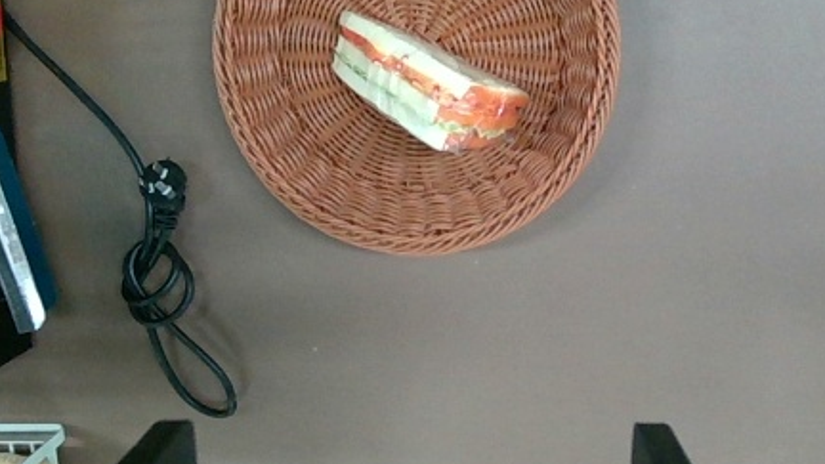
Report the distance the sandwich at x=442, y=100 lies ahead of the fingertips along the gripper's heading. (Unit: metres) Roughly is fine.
0.32
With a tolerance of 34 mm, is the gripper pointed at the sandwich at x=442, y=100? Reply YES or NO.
NO
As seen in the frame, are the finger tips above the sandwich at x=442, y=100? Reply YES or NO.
NO
